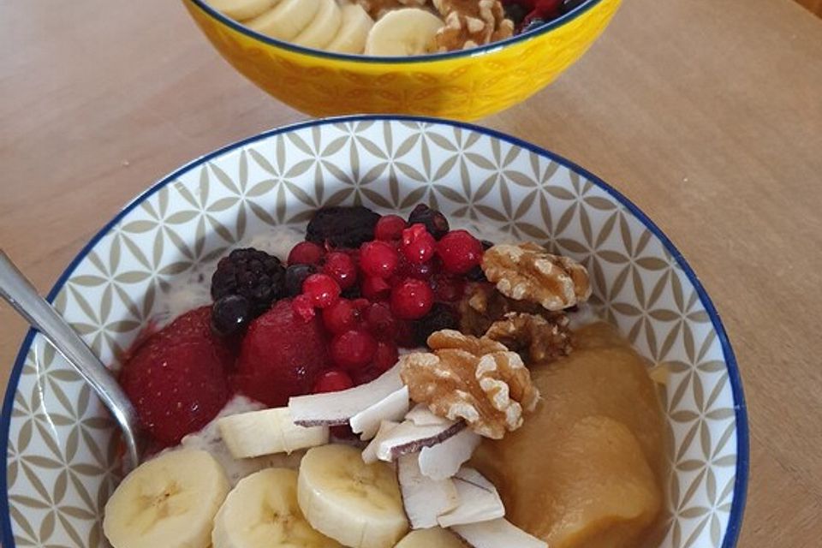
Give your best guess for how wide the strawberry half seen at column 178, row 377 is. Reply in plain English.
Looks like 1.0 inches.

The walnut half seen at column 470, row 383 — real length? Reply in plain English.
close to 1.2 inches

